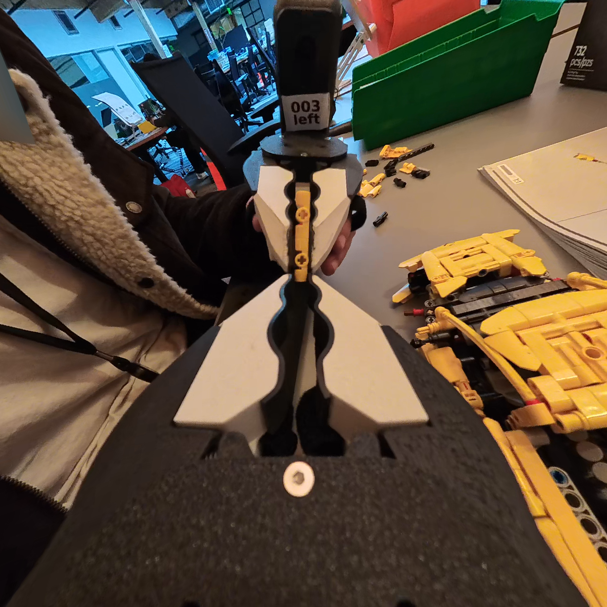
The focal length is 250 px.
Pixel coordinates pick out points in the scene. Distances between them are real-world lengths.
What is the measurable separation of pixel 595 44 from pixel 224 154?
3.428 feet

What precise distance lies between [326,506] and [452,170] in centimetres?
43.6

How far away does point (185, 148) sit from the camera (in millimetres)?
2951

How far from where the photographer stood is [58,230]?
0.661ft

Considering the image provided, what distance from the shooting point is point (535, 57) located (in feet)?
1.23

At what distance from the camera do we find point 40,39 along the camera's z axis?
423.9cm

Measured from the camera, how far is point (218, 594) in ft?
0.12

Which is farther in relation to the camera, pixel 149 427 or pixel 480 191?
pixel 480 191

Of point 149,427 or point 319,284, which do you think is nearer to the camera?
point 149,427

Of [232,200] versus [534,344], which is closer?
[534,344]

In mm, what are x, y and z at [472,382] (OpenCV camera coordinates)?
(101, 47, 153)

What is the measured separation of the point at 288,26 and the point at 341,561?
251 millimetres

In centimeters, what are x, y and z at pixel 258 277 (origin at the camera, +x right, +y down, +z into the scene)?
(-5.7, -3.4, 32.7)

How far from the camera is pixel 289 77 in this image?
0.624 feet

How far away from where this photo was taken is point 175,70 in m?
1.01

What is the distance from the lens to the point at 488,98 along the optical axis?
0.42 metres

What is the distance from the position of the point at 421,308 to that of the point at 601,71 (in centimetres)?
44.1
